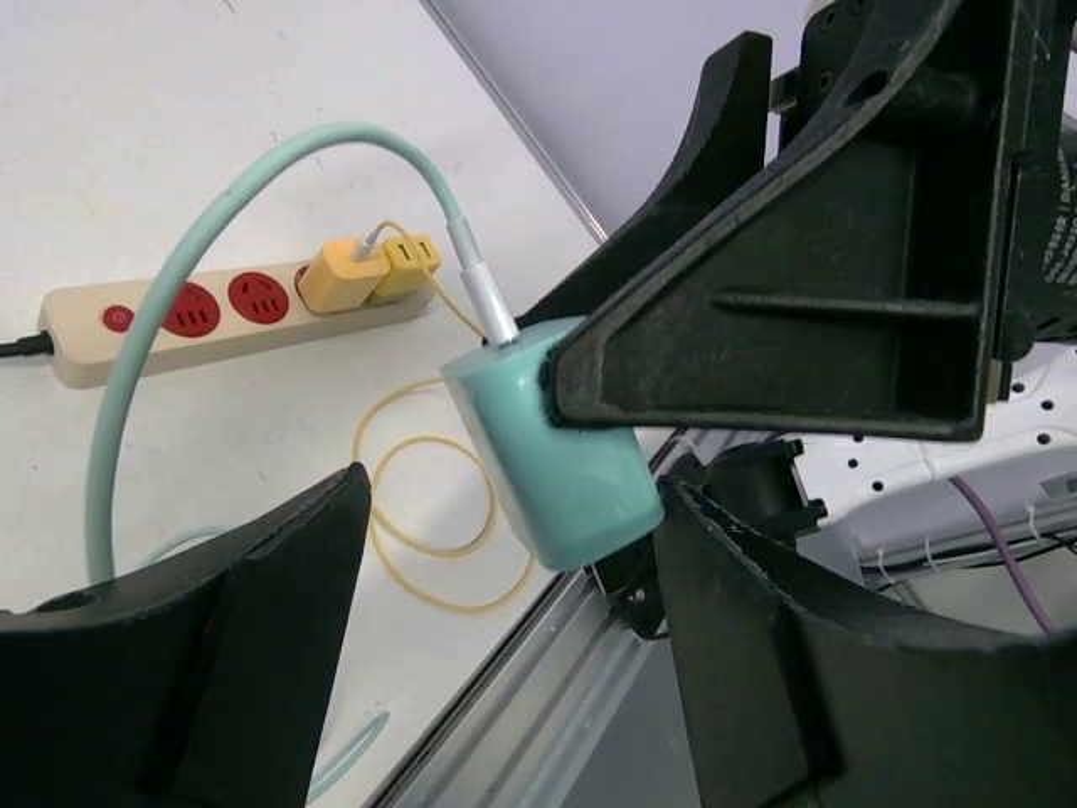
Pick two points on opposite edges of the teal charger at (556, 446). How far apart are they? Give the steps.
Actual size ≈ 4.2 cm
Edges: (510, 343), (606, 554)
Size in the image = sqrt((606 - 510)^2 + (554 - 343)^2) = 232 px
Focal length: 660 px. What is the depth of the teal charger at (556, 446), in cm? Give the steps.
Depth = focal length * actual size / size in the image = 660 * 4.2 / 232 = 11.9 cm
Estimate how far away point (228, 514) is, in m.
0.373
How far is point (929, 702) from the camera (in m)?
0.049
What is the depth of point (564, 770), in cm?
44.1
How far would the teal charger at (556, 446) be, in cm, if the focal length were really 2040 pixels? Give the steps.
Depth = focal length * actual size / size in the image = 2040 * 4.2 / 232 = 36.9 cm
